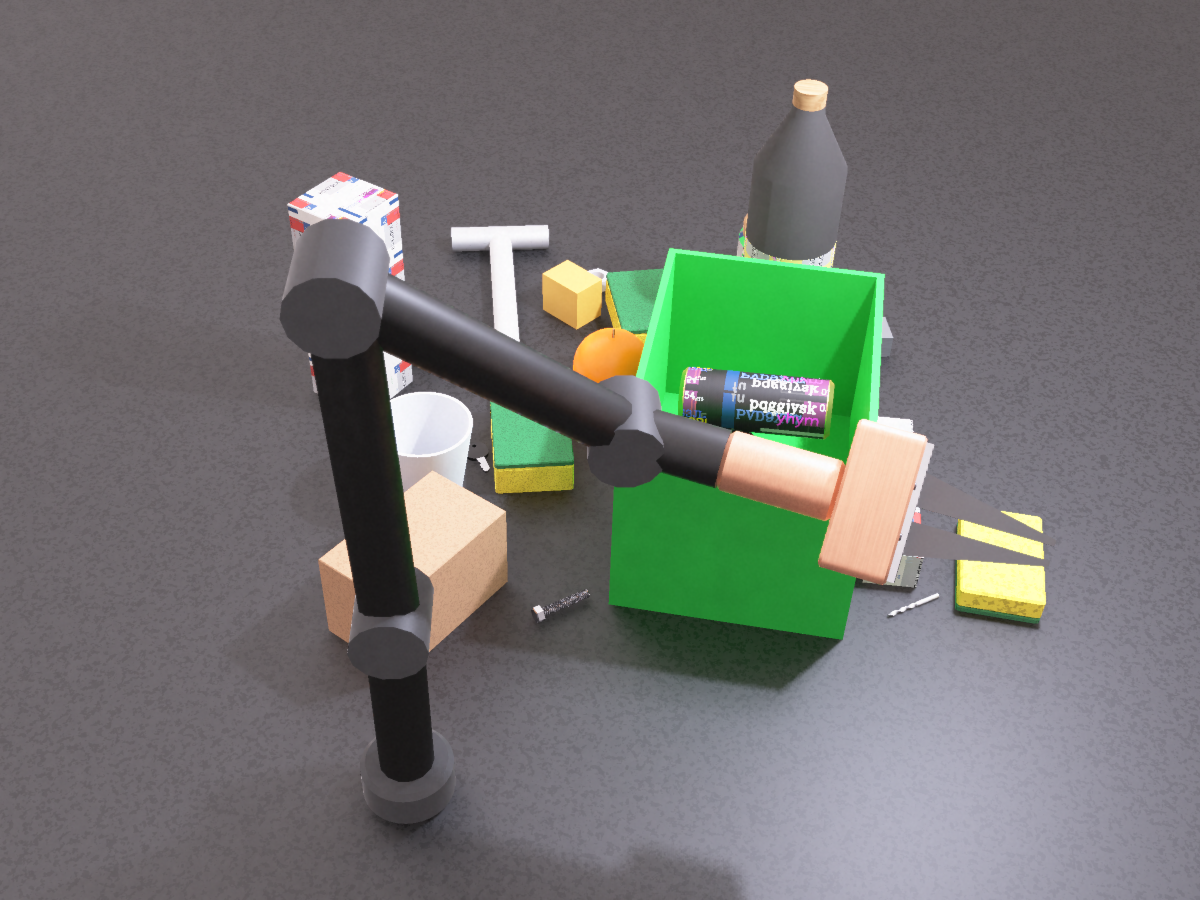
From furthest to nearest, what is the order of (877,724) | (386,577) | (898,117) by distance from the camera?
(898,117), (877,724), (386,577)

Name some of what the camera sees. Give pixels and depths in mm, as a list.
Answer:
- bolt [558, 605]: 1177 mm
- sponge [528, 454]: 1277 mm

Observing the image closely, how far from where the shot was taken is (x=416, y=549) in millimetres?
1115

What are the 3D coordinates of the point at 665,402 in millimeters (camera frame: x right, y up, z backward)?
(66, 48, -1394)

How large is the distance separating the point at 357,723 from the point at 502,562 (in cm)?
18.6

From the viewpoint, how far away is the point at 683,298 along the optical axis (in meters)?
1.327

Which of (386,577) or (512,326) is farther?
(512,326)

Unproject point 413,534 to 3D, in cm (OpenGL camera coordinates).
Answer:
(-15.1, -6.9, -112.7)

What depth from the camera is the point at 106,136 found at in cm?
177.2

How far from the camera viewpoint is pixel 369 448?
79.8cm

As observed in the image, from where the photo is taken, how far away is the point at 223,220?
1631 millimetres

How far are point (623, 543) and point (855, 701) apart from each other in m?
0.226

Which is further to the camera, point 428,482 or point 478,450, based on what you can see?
point 478,450

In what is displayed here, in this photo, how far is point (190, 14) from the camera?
6.723 ft

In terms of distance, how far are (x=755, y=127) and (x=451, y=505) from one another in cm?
89.1

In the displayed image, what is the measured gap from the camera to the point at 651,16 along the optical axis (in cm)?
208.6

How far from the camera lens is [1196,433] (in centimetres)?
138.4

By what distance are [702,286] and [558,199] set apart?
42.6cm
